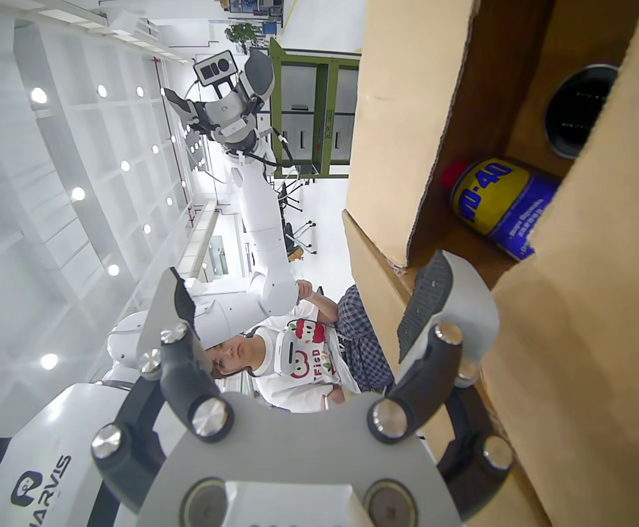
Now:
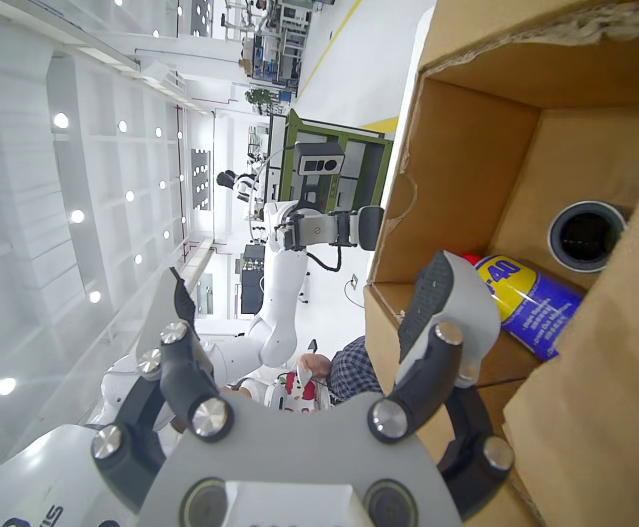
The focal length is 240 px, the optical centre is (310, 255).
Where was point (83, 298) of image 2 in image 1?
[102, 272]
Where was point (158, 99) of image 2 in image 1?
[132, 53]
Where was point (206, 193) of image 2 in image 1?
[201, 152]
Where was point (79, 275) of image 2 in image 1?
[93, 251]
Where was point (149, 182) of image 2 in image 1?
[141, 148]
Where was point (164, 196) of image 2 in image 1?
[160, 161]
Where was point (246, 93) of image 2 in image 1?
[226, 30]
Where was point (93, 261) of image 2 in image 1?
[104, 235]
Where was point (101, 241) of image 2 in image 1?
[107, 215]
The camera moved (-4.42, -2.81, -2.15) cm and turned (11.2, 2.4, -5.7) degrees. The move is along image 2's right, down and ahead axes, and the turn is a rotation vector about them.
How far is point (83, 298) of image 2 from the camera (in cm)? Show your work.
Same point in image 1: (102, 272)
Lens distortion: too large to triangulate
Depth ≈ 397.2 cm
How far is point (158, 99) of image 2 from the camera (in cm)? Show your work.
Same point in image 1: (132, 53)
Lens distortion: too large to triangulate
Depth ≈ 534.1 cm
